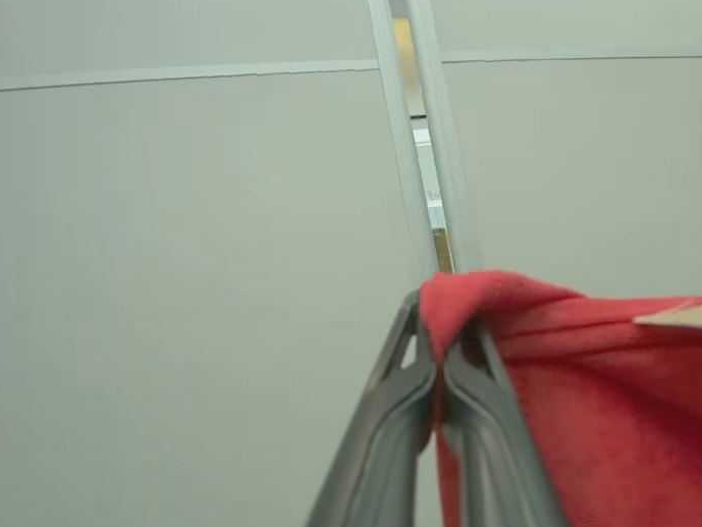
* **pixel [84, 382] depth estimate:** 0.602 m
* **measured depth of pixel [522, 201]:** 0.710 m
* **pixel [120, 208] depth estimate:** 0.658 m
* **pixel [564, 154] depth:** 0.735 m
* **deeper object, pixel [279, 376] vs pixel [617, 143]:** Pixel [617, 143]
* **pixel [631, 261] z-depth:** 0.695 m
* **pixel [617, 143] → pixel [120, 208] length:** 0.723 m
